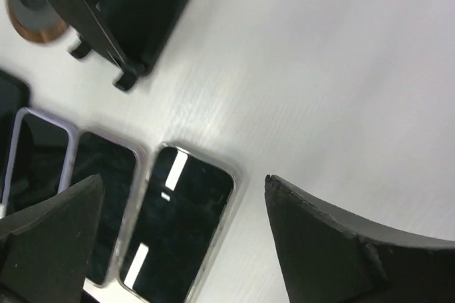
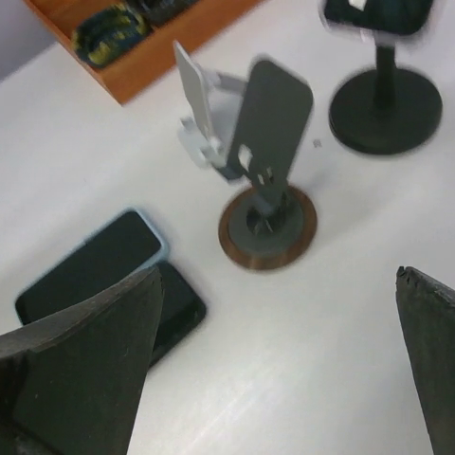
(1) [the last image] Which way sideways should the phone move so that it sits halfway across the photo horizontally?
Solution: right
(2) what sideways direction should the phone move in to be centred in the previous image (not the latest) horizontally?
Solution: right
